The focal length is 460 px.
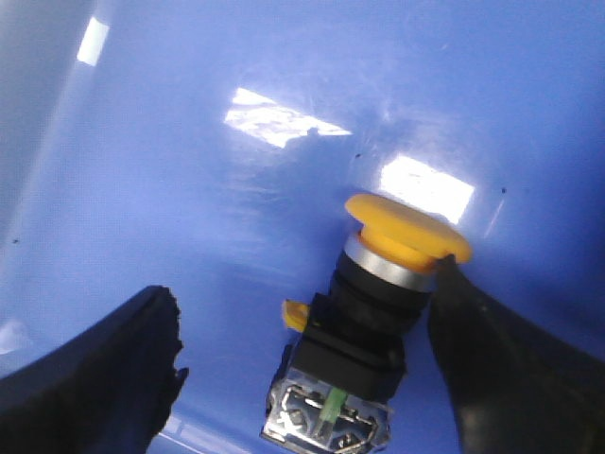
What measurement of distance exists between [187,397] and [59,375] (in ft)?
0.33

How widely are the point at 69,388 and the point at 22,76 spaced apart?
120 mm

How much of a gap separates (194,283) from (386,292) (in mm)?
69

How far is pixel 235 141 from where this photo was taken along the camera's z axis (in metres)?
0.15

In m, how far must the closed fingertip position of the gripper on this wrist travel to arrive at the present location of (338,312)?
0.02

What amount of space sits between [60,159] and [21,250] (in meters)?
0.04

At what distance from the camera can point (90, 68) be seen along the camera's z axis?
0.16 metres

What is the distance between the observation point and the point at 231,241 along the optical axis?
0.16 meters

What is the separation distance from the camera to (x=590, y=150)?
141 millimetres

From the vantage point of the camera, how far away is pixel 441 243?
124 mm

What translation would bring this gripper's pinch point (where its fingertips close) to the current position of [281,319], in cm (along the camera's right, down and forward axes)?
(-0.7, 0.5, 4.2)

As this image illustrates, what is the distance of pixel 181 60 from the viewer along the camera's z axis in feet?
0.51

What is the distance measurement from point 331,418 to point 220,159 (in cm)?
8.6

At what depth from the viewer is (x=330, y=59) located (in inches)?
5.84

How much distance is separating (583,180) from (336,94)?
79 mm

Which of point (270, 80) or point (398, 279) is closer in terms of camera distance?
point (398, 279)

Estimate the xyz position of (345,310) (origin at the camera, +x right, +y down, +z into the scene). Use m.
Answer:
(0.012, 0.029, 0.130)

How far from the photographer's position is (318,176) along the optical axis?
0.15m

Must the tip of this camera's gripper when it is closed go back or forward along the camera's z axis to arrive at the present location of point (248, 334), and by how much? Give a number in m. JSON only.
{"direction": "forward", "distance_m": 0.043}

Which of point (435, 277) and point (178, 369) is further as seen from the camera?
point (178, 369)

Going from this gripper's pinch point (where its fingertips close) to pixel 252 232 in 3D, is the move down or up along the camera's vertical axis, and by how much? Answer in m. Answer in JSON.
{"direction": "up", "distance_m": 0.025}

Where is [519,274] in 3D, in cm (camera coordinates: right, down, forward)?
(6.7, 2.1, 14.6)

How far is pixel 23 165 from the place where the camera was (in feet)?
0.53

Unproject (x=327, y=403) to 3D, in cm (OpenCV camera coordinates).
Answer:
(0.7, 5.4, 13.0)
